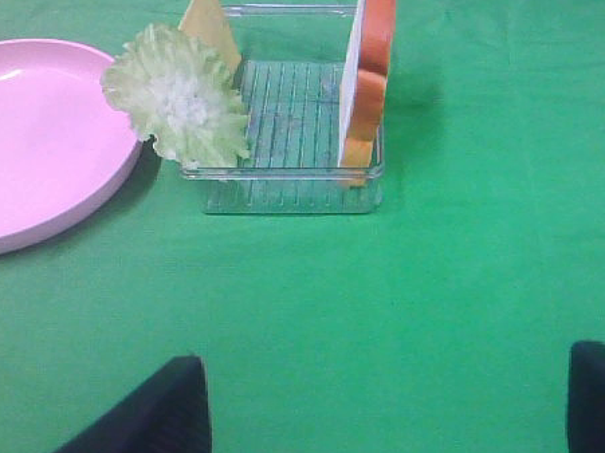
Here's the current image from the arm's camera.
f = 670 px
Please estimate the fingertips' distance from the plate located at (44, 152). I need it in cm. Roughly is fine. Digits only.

44

